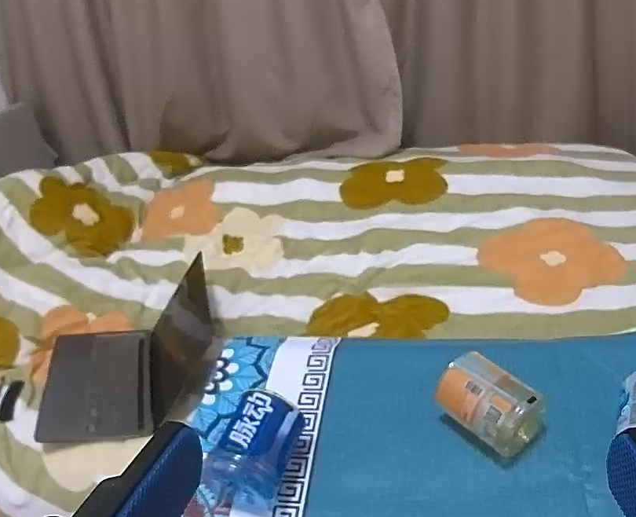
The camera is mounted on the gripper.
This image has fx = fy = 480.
need distance point (233, 173) to point (414, 150)
Give it in centimetres. No need to be exact. Tell me briefly.
Around 51 centimeters.
Depth estimate for point (414, 150), please. Give it in centimetres. No need to be exact. Answer in a sentence.
It's roughly 133 centimeters from the lens.
Give me the depth of point (67, 308). Give it in centimetres. No need to be exact. Tell me briefly.
96 centimeters or so.
How much distance separates the camera from point (482, 429) in centimetres? No need to be exact. Answer in a sentence.
That's 34 centimeters.
Find out if point (233, 173) is farther than 59 centimeters from the camera
yes
